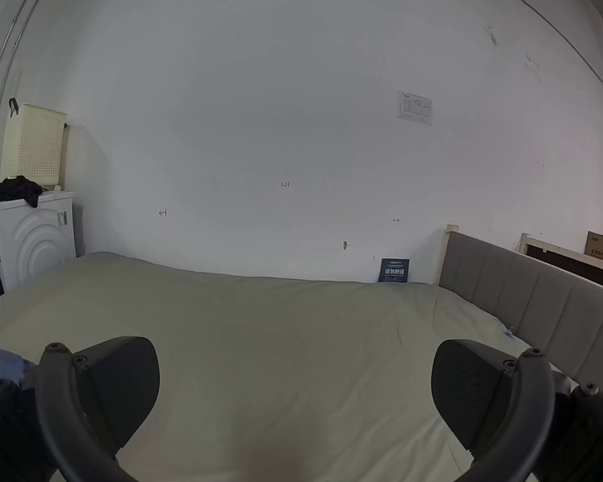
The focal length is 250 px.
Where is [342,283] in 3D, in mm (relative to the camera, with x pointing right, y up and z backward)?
(204, -213, -1212)

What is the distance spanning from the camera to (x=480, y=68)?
3.509 feet

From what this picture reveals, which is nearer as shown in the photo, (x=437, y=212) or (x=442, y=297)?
(x=442, y=297)

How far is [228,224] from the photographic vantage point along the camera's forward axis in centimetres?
121.1

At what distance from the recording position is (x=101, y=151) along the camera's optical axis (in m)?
1.064

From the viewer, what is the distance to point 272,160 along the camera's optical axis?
1159 mm

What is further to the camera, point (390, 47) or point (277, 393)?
point (390, 47)

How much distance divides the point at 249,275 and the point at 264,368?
73.0cm

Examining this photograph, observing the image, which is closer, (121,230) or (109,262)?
(109,262)

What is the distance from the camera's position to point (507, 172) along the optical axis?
1249 millimetres

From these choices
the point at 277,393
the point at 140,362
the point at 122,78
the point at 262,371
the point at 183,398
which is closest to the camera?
the point at 140,362

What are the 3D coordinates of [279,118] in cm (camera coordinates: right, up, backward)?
(-11.0, 60.6, -111.3)

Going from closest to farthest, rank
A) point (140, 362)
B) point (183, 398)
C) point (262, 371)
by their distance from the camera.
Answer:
point (140, 362), point (183, 398), point (262, 371)

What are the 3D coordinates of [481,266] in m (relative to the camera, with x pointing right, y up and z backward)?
(0.815, -0.131, -0.923)

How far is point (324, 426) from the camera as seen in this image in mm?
417

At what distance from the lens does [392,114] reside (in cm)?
114.0

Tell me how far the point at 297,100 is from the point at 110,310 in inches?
48.24

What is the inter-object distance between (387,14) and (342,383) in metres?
1.796

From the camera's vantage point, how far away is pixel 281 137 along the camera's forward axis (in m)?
1.136

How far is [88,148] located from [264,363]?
154.8cm

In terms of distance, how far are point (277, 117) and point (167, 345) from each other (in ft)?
3.539

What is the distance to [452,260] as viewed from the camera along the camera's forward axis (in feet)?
3.796

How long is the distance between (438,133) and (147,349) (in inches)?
60.05
